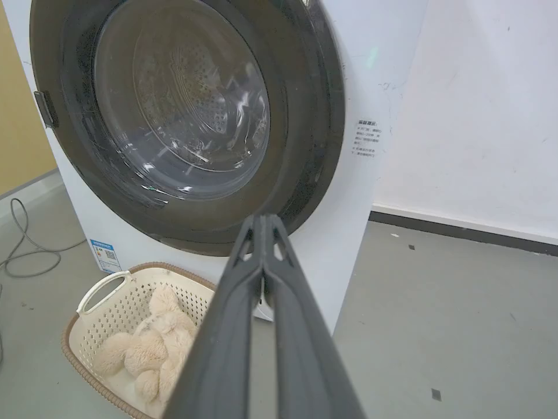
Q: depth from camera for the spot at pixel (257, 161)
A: approximately 42.8 cm
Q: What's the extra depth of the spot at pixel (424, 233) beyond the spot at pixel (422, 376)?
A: approximately 39.9 cm
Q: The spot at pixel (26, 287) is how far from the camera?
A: approximately 68.4 cm
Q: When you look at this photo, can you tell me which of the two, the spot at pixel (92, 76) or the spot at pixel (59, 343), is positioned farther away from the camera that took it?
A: the spot at pixel (59, 343)
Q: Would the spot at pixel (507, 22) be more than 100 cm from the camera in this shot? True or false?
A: false
